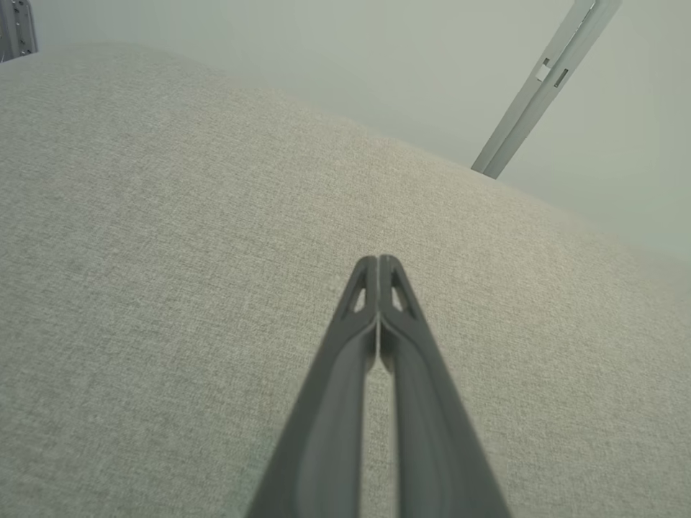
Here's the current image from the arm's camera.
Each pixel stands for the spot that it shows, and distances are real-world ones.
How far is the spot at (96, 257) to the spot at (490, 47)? 66.0 centimeters
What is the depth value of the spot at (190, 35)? 61.6 centimeters
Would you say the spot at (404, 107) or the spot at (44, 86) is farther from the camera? the spot at (404, 107)
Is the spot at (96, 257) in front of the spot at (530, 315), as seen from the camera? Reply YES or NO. YES
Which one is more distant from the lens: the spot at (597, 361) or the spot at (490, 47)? the spot at (490, 47)
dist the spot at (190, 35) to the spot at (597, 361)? 75.9 centimeters
